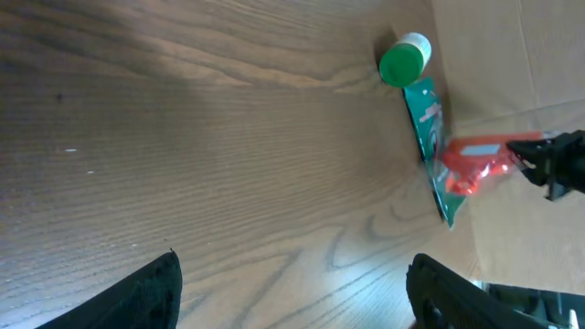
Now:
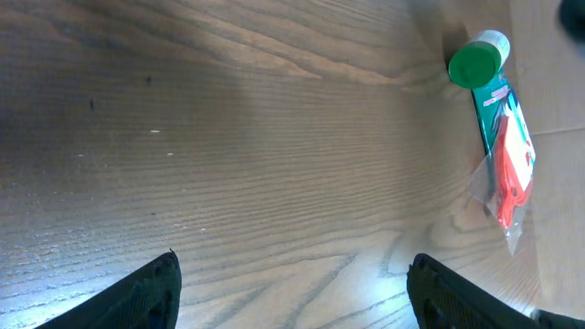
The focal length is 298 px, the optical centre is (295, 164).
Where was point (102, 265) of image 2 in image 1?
[17, 295]
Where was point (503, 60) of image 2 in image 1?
[425, 61]
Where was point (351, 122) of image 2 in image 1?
[285, 125]
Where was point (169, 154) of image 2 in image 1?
[89, 173]
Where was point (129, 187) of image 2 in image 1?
[44, 211]
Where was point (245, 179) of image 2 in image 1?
[176, 190]
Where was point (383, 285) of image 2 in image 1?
[329, 279]
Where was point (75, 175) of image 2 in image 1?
out of view
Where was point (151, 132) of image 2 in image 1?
[66, 151]
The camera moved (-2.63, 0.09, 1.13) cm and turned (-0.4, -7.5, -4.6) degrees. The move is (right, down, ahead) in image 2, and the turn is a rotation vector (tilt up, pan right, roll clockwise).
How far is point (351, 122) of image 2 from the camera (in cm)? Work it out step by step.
Match in image 1: (285, 125)
Lens distortion: small
Corrected for the turn = (285, 125) rotated by (0.4, 7.5, 4.6) degrees = (327, 124)
Disparity in x = 327 - 351 = -24 px
Pixels from centre = 327 - 295 = 32 px
Depth = (focal length * move right - pixels from centre * move ahead) / disparity = (298 * (-2.63) - 32 * 1.13) / (-24) = (-783.74 - 36.16) / (-24) = -819.9 / (-24) = 34.2 cm
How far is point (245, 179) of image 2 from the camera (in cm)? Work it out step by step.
Match in image 1: (176, 190)
Lens distortion: small
Corrected for the turn = (176, 190) rotated by (0.4, 7.5, 4.6) degrees = (218, 179)
Disparity in x = 218 - 245 = -27 px
Pixels from centre = 218 - 295 = -77 px
Depth = (focal length * move right - pixels from centre * move ahead) / disparity = (298 * (-2.63) - (-77) * 1.13) / (-27) = (-783.74 - (-87.01)) / (-27) = -696.73 / (-27) = 25.8 cm
